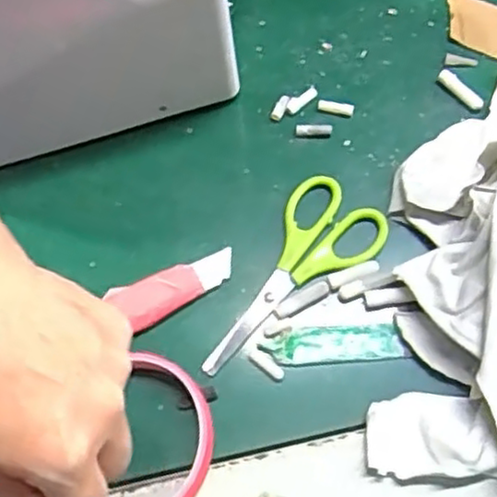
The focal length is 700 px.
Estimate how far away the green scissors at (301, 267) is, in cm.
39.5
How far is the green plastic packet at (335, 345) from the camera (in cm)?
37.9
